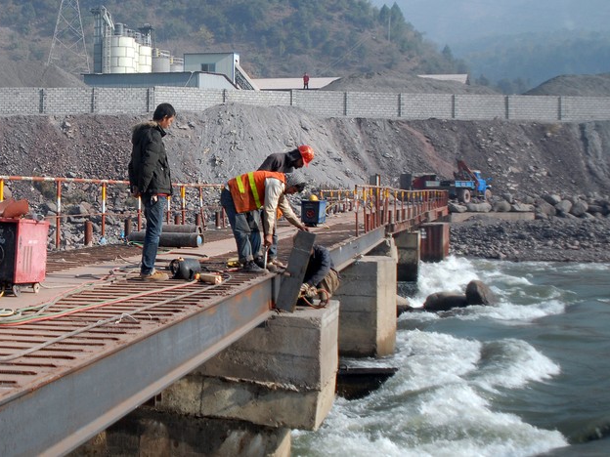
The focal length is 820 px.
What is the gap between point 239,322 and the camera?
22.5ft

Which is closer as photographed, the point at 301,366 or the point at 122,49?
the point at 301,366

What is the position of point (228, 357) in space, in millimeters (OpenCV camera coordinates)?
(-774, 1306, 8288)

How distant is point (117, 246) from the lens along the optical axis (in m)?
12.9

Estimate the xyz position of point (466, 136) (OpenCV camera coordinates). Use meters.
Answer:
(10.99, -6.27, 55.69)

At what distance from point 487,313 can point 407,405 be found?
869 cm

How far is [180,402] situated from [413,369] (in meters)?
6.00

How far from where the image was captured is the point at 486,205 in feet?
142

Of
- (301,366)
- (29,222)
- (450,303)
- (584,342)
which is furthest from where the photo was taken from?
(450,303)

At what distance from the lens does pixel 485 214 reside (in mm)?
42548

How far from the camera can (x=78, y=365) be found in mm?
4076

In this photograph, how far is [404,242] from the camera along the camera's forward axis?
2532 centimetres

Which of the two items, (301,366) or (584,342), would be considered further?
(584,342)

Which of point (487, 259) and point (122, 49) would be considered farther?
point (122, 49)

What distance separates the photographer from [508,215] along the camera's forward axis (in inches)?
1658

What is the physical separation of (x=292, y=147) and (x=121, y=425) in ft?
132

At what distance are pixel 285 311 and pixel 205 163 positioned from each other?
1485 inches

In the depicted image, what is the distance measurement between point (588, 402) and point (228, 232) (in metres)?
8.21

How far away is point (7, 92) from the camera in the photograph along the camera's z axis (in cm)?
4915

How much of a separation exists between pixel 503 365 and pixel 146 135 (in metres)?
8.87

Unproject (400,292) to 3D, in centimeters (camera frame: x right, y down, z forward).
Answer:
(274, 184, 2356)

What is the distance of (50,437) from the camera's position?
382 centimetres

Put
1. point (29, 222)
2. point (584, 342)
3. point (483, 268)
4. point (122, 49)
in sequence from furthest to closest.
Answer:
1. point (122, 49)
2. point (483, 268)
3. point (584, 342)
4. point (29, 222)
